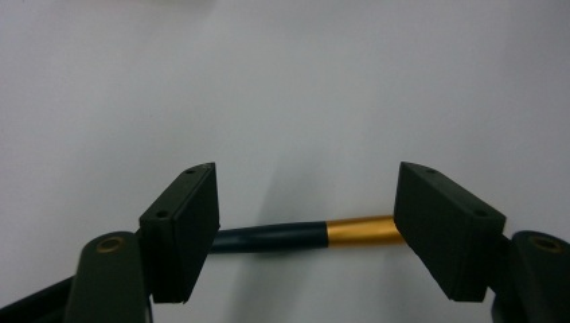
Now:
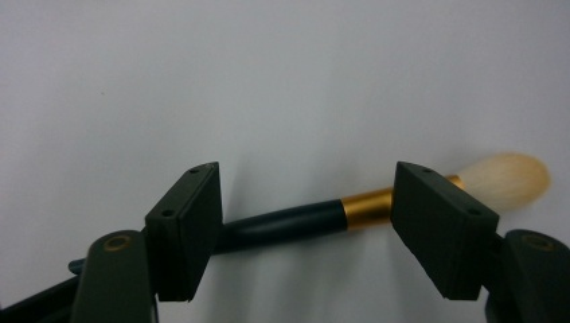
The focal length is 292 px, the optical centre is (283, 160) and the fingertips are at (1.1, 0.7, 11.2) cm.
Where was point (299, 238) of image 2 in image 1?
[286, 250]
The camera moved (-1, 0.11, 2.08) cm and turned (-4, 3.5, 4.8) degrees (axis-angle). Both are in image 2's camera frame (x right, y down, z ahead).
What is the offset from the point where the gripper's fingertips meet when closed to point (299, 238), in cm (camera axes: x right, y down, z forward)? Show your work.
In image 1: (286, 250)
Lens distortion: small
With the camera's turn undone = (286, 250) rotated by (4, -3.5, -4.8) degrees = (275, 228)
Shift in x = 275 − 299 = -24 px
Pixels from centre = 275 − 283 = -8 px
Depth = (focal length × move right − pixels from centre × move ahead) ÷ shift = (292 × (-1) − (-8) × 2.08) ÷ (-24) = (-292 − (-16.64)) ÷ (-24) = -275.36 ÷ (-24) = 11.5 cm
Right of the camera = (x − centre x) × depth ÷ focal length = (299 − 283) × 11.5 ÷ 292 = 0.6 cm
Down from the camera = (y − centre y) × depth ÷ focal length = (238 − 160) × 11.5 ÷ 292 = 3.1 cm
Offset = (right, down, depth) − fingertips = (0.6, 3.1, 11.5) − (1.1, 0.7, 11.2) = (-0.5, 2.4, 0.3) cm
Is that point where the fingertips would close? no
